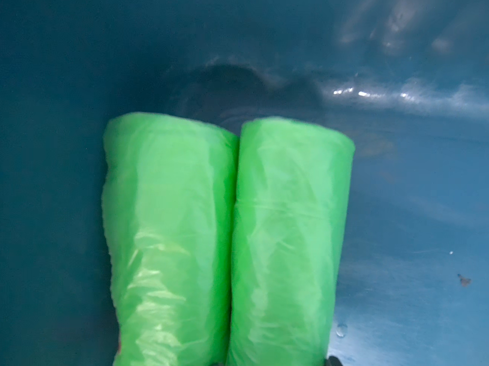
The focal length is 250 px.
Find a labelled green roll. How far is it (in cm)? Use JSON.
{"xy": [167, 198], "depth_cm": 7.8}
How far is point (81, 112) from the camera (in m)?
0.077
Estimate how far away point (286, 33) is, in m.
0.088
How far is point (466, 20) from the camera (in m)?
0.076
